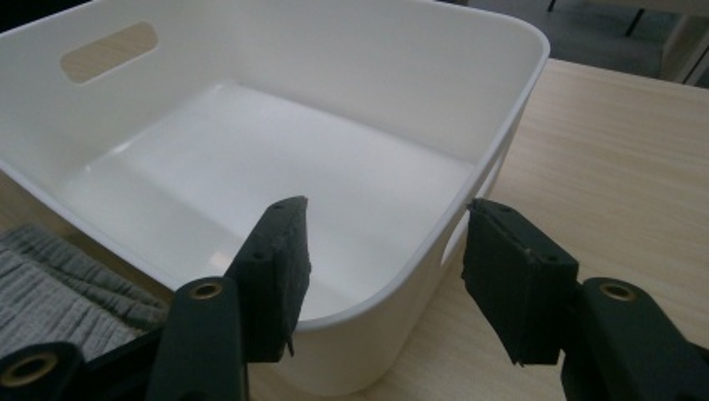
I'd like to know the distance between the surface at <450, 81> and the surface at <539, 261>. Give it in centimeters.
about 18.4cm
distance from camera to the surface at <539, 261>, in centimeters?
about 6.8cm
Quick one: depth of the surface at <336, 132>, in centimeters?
about 27.8cm
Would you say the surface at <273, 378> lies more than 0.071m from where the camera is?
yes
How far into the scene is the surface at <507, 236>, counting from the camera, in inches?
about 3.1in
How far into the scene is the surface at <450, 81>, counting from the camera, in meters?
about 0.228m
